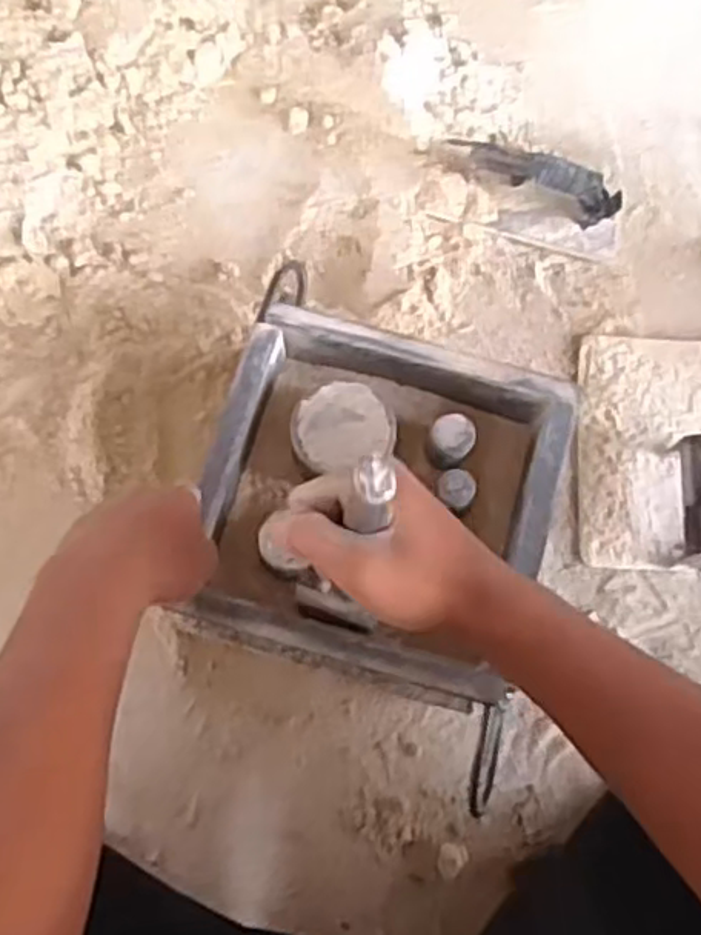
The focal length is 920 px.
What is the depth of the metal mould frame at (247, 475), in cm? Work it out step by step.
Opposite edges: (285, 262), (480, 816)
Real span ≈ 44.4 cm
Apparent span = √((480 - 285)² + (816 - 262)²) = 587 px
Distance = focal length · real span / apparent span = 920 · 44.4 / 587 = 69.6 cm
